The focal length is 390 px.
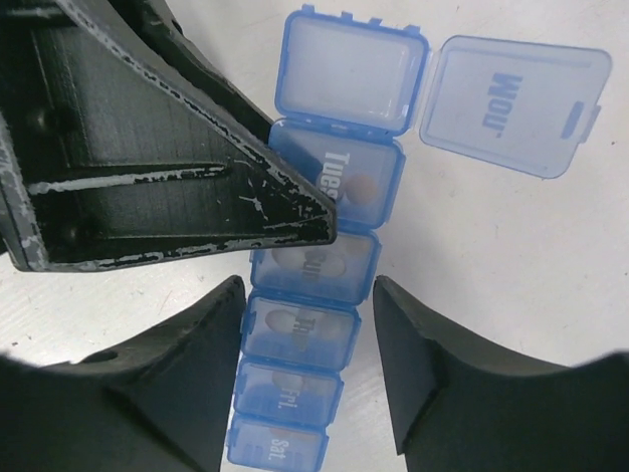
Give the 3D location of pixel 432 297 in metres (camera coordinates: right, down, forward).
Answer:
(0.063, 0.033, 0.208)

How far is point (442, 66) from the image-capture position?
10.0 cm

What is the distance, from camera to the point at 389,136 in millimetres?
109

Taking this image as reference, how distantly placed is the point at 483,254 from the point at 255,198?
0.146 metres

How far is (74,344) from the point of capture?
0.216 m

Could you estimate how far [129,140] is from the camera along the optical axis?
0.337ft

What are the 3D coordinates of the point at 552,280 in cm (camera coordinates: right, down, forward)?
(12.6, 2.4, 20.5)

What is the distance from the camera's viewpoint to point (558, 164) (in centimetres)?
9.2

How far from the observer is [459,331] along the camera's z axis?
0.091 m

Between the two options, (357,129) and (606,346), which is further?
(606,346)

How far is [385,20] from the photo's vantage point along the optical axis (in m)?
0.217

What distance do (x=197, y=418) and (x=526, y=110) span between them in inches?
4.10

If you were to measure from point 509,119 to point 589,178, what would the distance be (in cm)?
15.0

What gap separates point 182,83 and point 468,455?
101 mm

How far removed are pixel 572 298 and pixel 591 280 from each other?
0.014 m

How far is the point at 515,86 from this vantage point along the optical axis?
0.092 m

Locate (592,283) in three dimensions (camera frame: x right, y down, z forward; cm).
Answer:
(14.6, 2.5, 20.4)

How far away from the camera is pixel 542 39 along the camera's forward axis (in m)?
0.212

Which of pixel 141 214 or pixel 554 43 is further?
pixel 554 43

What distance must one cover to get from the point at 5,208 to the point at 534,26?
25.3cm

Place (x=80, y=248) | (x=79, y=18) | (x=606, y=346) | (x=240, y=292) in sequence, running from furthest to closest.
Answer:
(x=606, y=346) → (x=240, y=292) → (x=80, y=248) → (x=79, y=18)

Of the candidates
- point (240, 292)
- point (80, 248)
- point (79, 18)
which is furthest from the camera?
point (240, 292)

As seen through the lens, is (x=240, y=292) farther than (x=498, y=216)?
No
